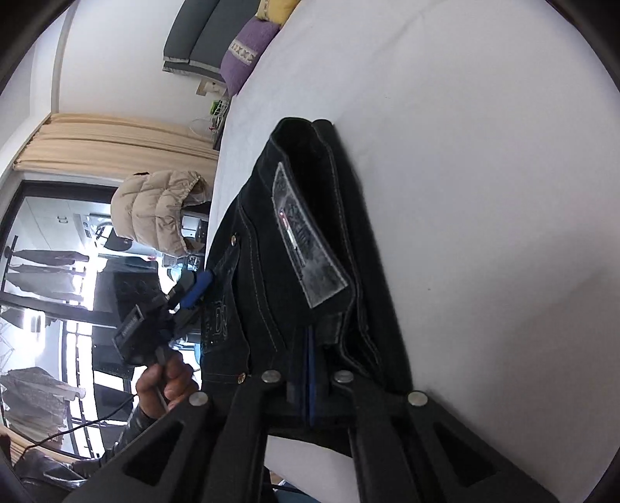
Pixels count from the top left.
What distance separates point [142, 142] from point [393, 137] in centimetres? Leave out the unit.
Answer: 237.9
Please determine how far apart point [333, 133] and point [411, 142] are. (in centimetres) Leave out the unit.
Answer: 8.2
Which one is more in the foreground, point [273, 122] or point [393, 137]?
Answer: point [393, 137]
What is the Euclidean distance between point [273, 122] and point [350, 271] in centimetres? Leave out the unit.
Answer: 34.6
